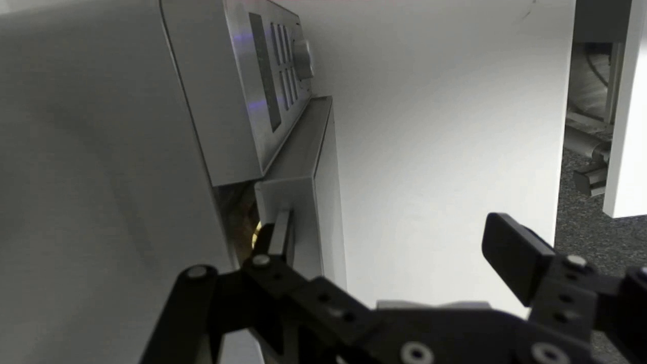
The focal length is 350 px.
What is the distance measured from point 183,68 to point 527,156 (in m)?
0.390

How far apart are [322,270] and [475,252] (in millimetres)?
346

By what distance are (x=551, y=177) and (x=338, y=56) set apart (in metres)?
0.282

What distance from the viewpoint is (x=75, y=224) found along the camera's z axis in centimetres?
16.1

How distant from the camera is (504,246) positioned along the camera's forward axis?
0.145m

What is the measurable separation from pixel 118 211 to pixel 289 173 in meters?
0.080

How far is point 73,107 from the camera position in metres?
0.140

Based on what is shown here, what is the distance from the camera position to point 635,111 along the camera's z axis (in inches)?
20.52

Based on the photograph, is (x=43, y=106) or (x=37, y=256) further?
(x=37, y=256)

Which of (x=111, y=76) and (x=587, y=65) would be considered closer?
(x=111, y=76)

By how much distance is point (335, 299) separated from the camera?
9.0cm

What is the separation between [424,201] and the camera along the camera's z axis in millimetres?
427

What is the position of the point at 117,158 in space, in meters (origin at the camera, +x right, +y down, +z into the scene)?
(-0.088, -0.010, 0.147)

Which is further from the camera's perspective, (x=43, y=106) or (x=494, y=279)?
(x=494, y=279)

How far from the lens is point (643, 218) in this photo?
4.637 ft

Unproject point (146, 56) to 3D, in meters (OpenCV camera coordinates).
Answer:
(-0.067, -0.047, 0.131)

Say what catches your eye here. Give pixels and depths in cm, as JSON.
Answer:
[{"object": "control panel", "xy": [275, 70], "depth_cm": 19.9}]

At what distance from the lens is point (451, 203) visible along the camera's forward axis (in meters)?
0.426
